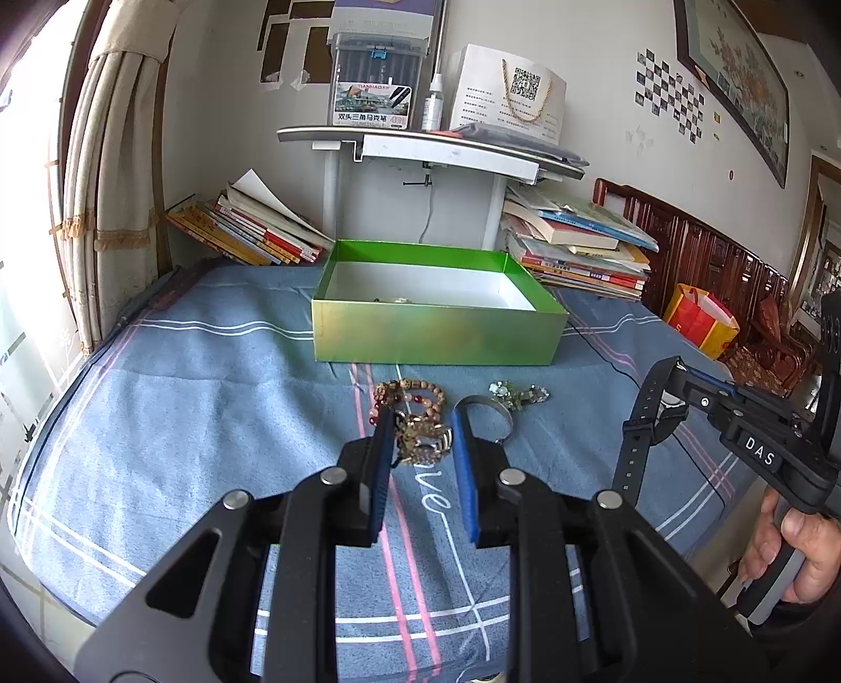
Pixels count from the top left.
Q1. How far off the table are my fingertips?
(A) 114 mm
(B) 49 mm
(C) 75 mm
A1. A

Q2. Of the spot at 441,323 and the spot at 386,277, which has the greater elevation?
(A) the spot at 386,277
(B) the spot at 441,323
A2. B

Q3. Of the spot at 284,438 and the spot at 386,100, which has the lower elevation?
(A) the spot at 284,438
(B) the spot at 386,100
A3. A

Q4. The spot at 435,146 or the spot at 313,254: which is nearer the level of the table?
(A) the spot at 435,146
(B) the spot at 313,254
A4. B

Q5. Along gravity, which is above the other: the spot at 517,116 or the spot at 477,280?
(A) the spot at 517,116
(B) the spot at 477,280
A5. A

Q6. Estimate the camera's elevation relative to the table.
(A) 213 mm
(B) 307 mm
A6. A

